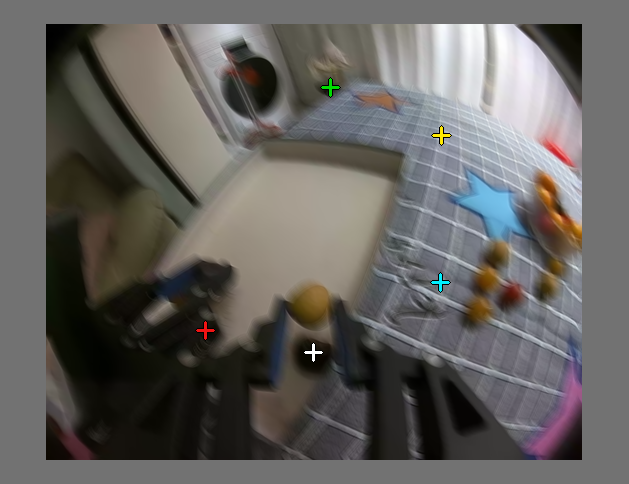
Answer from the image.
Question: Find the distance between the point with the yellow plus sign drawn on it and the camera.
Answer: 9.7 inches

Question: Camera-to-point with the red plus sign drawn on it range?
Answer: 3.8 inches

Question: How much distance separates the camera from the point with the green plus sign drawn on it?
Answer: 46.8 inches

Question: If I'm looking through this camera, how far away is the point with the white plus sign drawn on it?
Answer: 5.0 inches

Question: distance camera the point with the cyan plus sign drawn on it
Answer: 5.9 inches

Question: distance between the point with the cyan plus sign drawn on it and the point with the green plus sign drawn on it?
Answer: 65.1 inches

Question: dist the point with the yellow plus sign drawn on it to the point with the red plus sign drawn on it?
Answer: 15.4 inches

